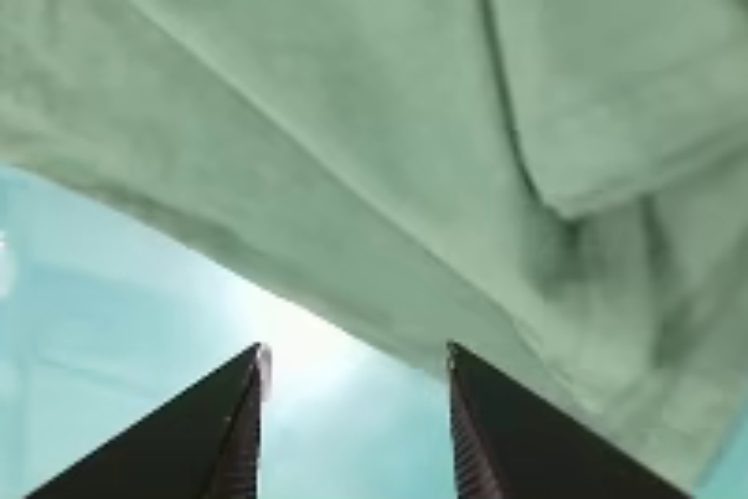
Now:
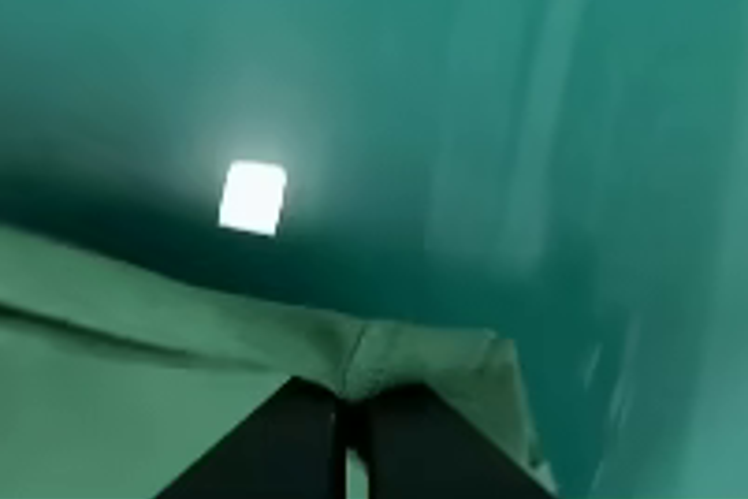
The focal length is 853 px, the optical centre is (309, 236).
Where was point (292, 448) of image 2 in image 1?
on the gripper
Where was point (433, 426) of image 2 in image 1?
on the gripper
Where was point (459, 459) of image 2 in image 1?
on the gripper
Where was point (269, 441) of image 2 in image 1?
on the gripper
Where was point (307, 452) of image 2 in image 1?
on the gripper
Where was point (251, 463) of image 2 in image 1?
on the gripper
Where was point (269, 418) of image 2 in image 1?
on the gripper
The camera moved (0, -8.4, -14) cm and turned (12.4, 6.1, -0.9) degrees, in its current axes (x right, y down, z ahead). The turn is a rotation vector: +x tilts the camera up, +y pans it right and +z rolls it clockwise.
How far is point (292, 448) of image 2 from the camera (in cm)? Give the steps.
Same point in image 1: it moves with the camera, so can't triangulate
Estimated depth: about 11.9 cm
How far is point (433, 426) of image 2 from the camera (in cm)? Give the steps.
Same point in image 1: it moves with the camera, so can't triangulate
Estimated depth: about 12.5 cm
